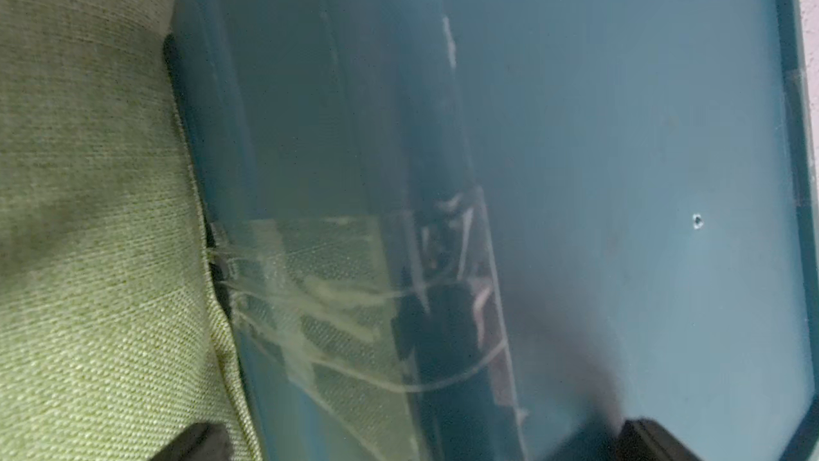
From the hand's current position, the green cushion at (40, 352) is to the left.
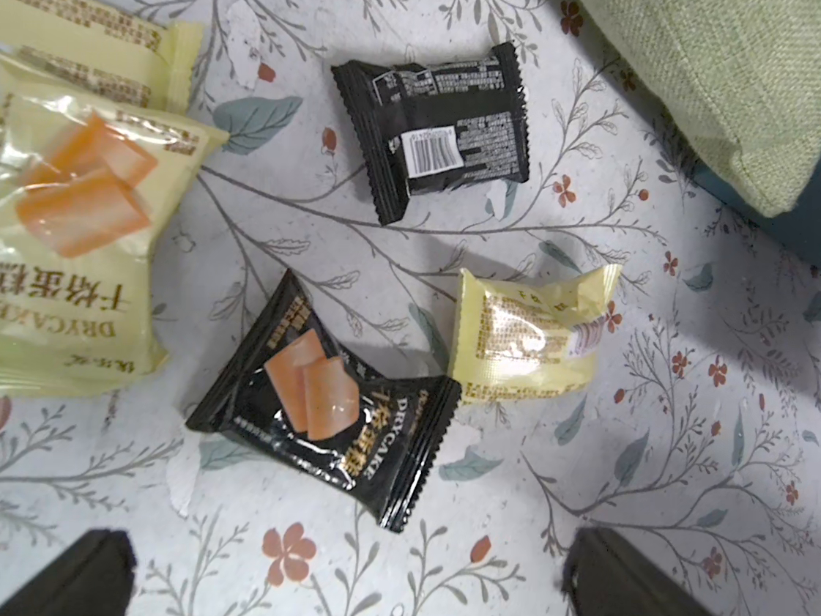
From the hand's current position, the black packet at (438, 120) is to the right.
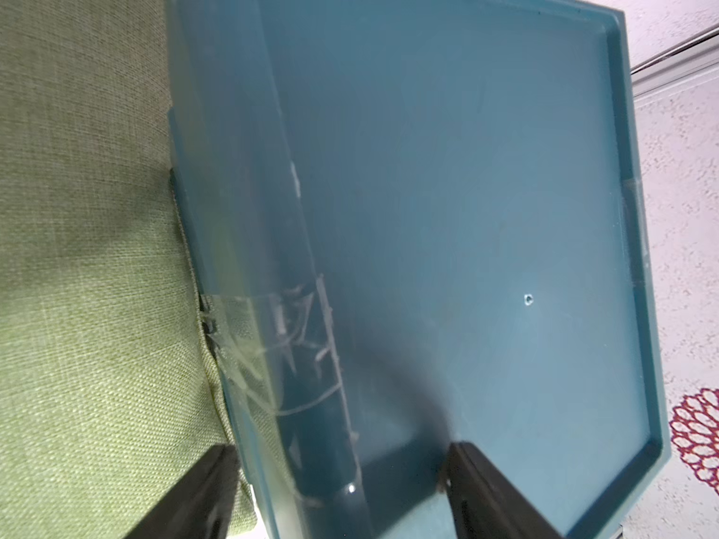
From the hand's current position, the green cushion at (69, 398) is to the left.
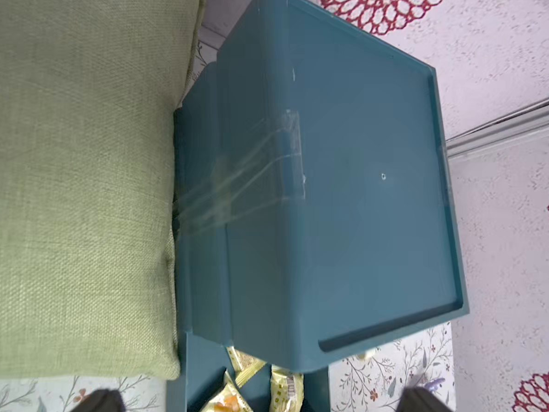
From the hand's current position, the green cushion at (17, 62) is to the left.
